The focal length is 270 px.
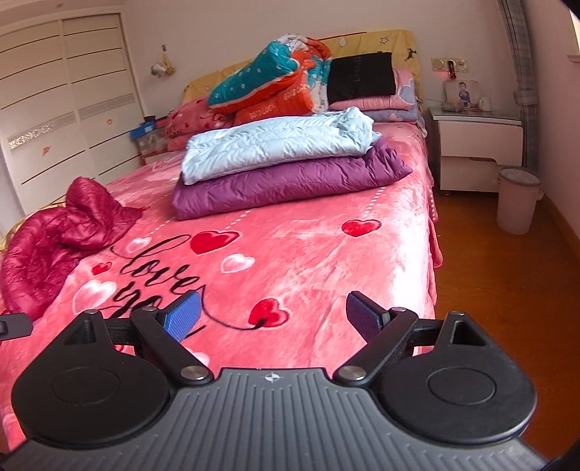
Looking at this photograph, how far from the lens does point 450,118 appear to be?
3.421 feet

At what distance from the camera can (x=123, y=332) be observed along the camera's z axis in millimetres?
79

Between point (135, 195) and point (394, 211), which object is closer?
point (394, 211)

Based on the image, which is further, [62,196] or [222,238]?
[62,196]

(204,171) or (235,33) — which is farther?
(235,33)

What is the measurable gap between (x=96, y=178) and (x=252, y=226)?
8.009 feet

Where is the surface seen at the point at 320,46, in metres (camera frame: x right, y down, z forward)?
(0.272, -1.057, 1.300)

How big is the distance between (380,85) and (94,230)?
132.4 centimetres

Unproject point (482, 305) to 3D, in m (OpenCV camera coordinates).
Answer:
(0.668, 0.252, 0.639)

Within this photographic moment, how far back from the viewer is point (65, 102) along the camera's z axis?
1757 millimetres

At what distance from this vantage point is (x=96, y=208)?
50.7 centimetres

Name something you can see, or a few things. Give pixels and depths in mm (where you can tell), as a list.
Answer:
- purple jacket (290, 181): 509 mm
- light blue jacket (275, 143): 514 mm
- white nightstand (478, 145): 1001 mm
- pink bin (516, 199)

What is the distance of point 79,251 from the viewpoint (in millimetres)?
495

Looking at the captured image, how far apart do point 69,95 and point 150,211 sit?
7.630 ft

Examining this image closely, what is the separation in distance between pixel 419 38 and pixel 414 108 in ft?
2.098

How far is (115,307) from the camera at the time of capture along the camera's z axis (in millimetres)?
338

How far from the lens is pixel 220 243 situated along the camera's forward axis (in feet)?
1.472

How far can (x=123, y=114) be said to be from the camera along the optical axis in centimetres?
234.6
